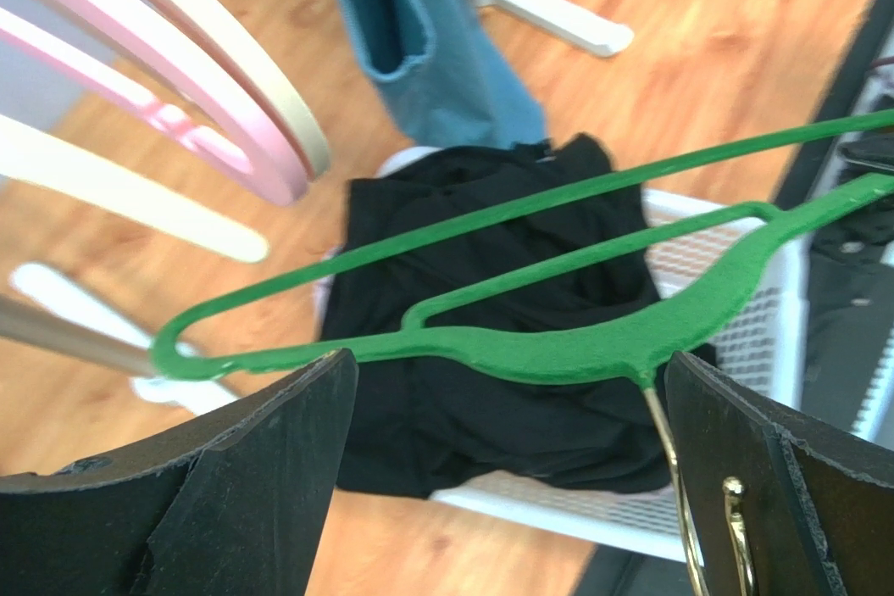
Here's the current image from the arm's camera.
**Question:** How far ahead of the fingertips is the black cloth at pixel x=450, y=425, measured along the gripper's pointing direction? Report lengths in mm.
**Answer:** Approximately 94 mm.

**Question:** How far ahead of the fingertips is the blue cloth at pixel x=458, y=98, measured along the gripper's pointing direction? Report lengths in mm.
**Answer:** Approximately 353 mm.

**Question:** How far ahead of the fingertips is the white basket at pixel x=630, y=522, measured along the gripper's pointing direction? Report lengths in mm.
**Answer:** Approximately 49 mm.

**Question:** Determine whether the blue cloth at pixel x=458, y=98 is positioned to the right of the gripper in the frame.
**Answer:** No.

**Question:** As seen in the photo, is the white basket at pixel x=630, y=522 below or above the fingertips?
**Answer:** Below.

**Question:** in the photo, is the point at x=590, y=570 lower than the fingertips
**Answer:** Yes.

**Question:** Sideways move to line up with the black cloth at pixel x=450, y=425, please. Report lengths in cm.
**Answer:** 4.3 cm to the left.

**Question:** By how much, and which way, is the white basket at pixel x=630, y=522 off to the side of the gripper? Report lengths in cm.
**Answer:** 8.6 cm to the right.

